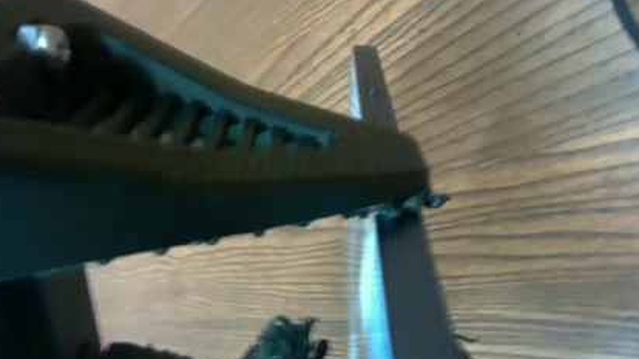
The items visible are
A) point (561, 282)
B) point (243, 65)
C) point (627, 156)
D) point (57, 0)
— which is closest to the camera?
point (57, 0)

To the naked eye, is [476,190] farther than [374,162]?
Yes

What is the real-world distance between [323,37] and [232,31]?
0.397 feet

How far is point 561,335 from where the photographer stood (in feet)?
0.687

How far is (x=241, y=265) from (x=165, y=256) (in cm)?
14.7

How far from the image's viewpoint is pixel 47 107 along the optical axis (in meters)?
0.081

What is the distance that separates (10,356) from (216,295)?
13.34 inches

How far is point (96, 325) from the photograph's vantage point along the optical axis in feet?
0.478

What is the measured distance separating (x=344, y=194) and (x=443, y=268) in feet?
0.657

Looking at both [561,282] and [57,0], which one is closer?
[57,0]

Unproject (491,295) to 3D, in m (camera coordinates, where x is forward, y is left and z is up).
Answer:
(0.235, -0.083, -0.056)

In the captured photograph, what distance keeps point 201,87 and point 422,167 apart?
0.040 metres

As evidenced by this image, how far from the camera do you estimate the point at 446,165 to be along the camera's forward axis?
0.833 feet

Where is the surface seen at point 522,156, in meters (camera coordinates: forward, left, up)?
(0.221, -0.093, 0.011)

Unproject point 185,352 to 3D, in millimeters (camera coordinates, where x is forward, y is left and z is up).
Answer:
(496, 125, -164)

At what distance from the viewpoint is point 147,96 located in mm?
89

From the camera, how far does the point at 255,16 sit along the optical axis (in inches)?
15.45

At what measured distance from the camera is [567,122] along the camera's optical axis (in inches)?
8.06

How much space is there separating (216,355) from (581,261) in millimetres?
338

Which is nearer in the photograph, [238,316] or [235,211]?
[235,211]

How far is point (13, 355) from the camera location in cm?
11.5

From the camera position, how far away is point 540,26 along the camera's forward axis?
212mm

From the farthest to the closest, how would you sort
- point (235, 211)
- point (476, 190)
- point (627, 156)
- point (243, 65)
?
point (243, 65)
point (476, 190)
point (627, 156)
point (235, 211)
